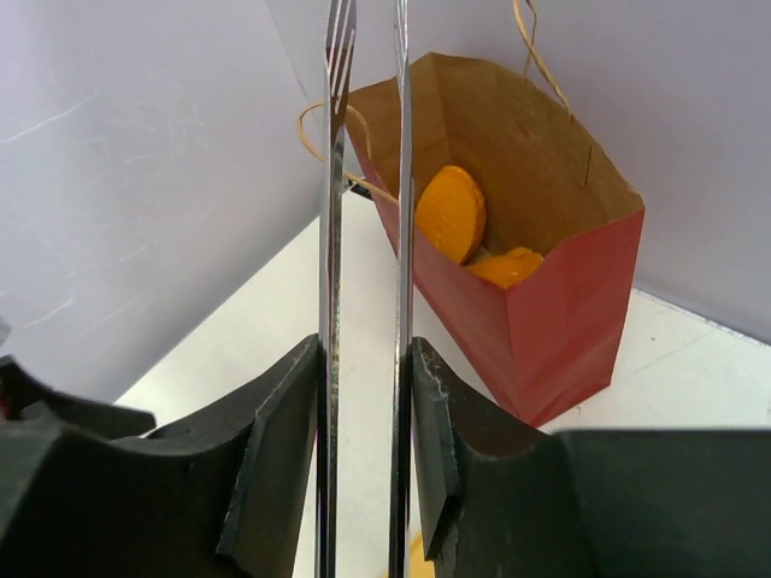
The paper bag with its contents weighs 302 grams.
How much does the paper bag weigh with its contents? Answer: 302 grams
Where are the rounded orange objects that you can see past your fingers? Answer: They are inside the open paper bag.
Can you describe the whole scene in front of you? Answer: An open paper bag, red outside and brown inside, with thin twisted handles, stands on a white surface near pale grey walls. Two orange objects are visible in it. My black gripper with two long shiny metal fingers reaches into the view, and part of something yellow shows at the bottom edge.
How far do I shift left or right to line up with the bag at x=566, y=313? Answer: right by 14.5 cm
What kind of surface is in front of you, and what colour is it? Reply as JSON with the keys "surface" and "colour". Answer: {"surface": "flat tabletop or similar surface", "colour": "white"}
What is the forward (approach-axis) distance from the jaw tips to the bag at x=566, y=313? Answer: 13.9 cm
